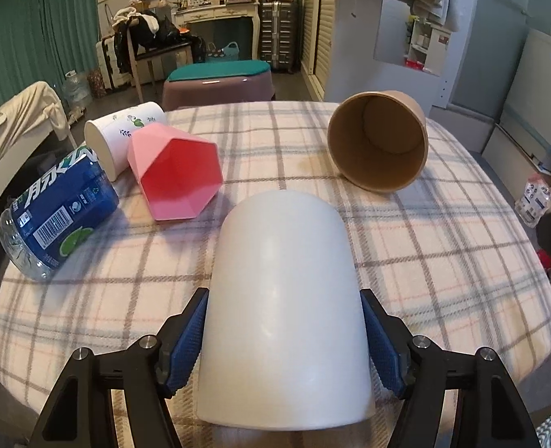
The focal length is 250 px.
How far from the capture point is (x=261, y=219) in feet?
0.359

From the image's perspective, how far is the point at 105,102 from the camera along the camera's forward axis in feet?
5.984

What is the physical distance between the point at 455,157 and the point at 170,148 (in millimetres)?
330

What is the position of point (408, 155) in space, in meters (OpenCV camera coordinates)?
(0.132, -0.070, 0.218)

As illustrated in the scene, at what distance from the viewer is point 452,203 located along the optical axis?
0.676 ft

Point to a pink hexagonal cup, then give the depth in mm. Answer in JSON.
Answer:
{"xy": [176, 178], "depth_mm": 165}

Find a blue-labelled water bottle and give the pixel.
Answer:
[58, 214]

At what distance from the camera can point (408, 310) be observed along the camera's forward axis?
14.0cm

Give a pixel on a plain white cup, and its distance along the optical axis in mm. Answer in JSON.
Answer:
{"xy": [285, 307], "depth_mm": 82}

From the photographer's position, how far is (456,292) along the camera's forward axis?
0.145m

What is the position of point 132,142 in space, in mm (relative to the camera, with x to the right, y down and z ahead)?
(-128, -73, 188)

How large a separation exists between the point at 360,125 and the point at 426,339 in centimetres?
21.9

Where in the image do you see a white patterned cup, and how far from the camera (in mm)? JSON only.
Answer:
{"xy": [123, 137], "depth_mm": 198}

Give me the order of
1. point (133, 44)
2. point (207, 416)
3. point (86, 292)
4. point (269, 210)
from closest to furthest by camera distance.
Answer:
point (207, 416)
point (269, 210)
point (86, 292)
point (133, 44)

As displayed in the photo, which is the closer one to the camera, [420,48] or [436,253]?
[436,253]

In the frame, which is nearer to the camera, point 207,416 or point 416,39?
point 207,416

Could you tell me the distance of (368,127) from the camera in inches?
9.32

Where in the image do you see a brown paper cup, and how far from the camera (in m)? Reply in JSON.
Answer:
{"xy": [378, 141], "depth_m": 0.244}

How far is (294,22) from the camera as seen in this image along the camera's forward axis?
160.7 cm

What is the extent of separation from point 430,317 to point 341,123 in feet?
0.573

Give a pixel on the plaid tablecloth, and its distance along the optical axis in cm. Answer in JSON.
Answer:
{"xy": [435, 243], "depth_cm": 17.5}

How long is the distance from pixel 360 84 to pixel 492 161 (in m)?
1.093

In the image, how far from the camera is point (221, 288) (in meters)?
0.096
